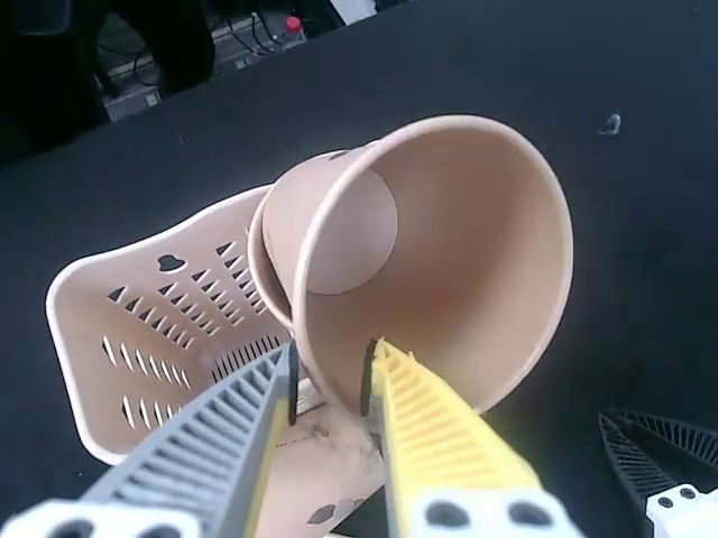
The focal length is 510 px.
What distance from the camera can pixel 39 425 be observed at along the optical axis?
0.323m

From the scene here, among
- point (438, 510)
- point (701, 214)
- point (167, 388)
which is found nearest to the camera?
point (438, 510)

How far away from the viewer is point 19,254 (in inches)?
14.22

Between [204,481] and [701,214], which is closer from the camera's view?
[204,481]

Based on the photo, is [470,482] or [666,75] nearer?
[470,482]

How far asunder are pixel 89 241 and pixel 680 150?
0.439m

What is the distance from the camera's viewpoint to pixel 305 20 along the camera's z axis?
112.4 centimetres

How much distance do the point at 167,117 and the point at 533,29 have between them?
0.998 feet

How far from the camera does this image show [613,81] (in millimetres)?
404

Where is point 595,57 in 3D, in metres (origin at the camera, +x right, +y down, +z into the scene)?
(0.200, -0.165, 0.411)

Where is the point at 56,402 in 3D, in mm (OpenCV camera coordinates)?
(-186, 91, 330)

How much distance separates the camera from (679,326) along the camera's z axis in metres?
0.343

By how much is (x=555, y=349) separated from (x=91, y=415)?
27.9cm

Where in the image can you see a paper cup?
(449, 258)

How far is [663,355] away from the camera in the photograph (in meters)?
0.337

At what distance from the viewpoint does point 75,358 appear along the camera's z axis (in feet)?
0.596

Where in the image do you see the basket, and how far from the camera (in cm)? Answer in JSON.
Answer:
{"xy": [146, 324], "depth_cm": 24.1}

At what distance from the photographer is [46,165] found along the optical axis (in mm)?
385

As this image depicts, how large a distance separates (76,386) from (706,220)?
15.96 inches
